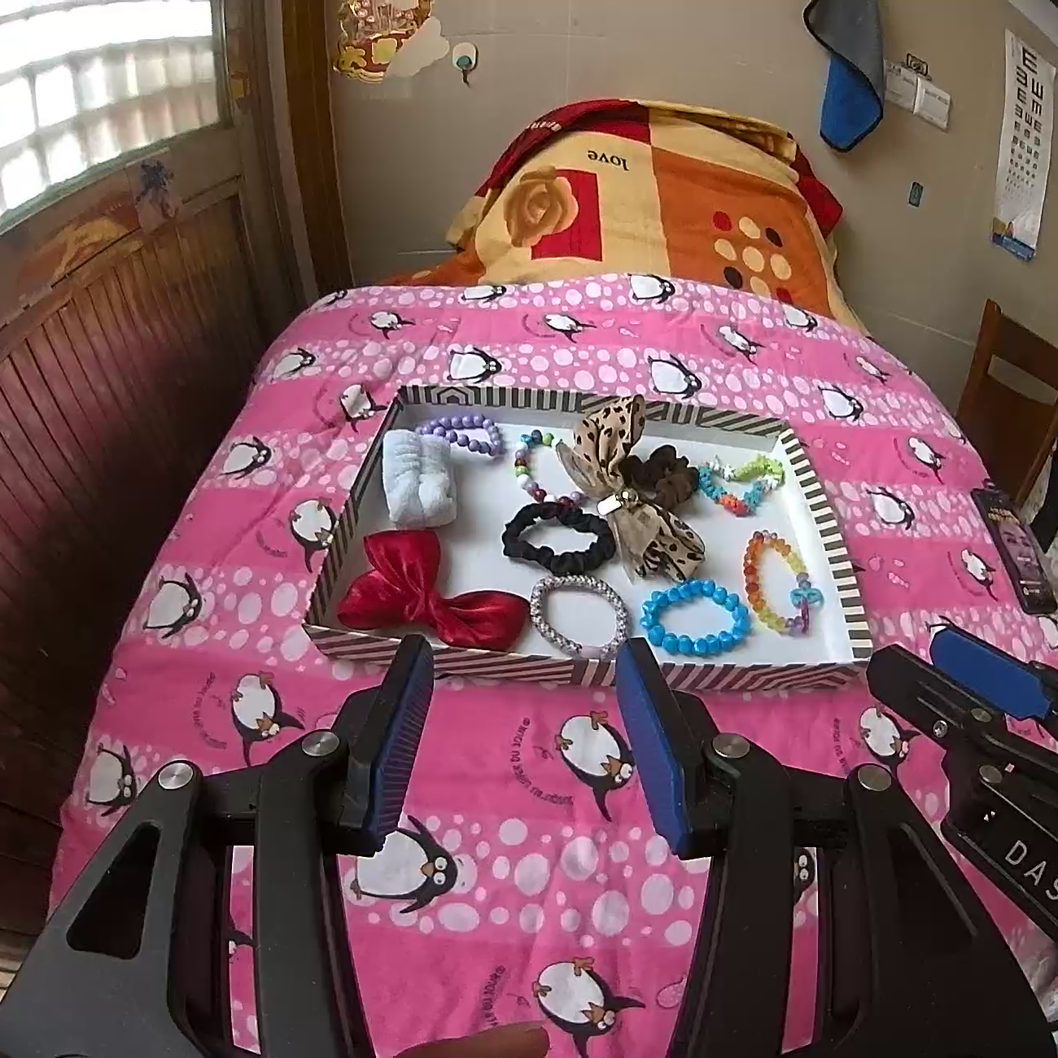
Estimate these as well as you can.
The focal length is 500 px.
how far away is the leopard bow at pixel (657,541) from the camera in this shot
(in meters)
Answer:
0.313
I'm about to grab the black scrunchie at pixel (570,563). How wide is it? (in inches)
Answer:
2.7
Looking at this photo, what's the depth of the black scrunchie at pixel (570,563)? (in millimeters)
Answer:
304
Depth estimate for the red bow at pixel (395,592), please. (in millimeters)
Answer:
281
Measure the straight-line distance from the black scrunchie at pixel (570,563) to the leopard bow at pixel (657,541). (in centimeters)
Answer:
5.9
